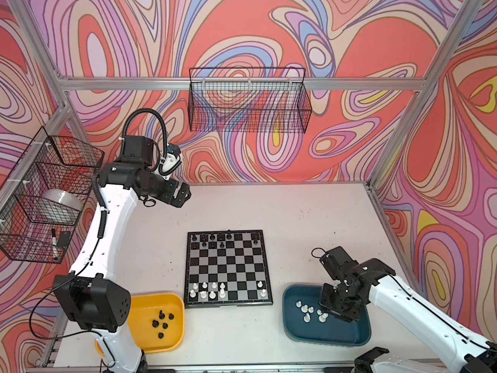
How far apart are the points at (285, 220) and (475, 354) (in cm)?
73.6
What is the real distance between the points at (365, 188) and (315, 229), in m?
0.364
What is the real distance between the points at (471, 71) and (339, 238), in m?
0.620
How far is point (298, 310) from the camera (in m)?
0.882
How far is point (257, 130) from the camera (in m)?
1.100
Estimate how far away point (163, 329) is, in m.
0.839
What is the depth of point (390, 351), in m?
0.668
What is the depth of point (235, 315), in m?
0.876
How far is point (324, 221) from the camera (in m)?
1.123
